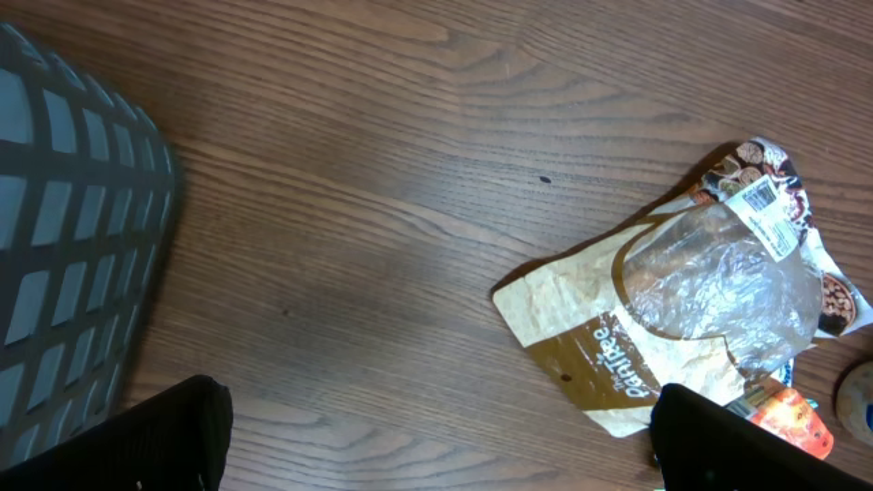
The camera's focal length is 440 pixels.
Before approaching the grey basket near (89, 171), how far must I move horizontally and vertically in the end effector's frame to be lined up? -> Left by 0.143 m, up by 0.021 m
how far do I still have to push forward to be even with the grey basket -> 0.104 m
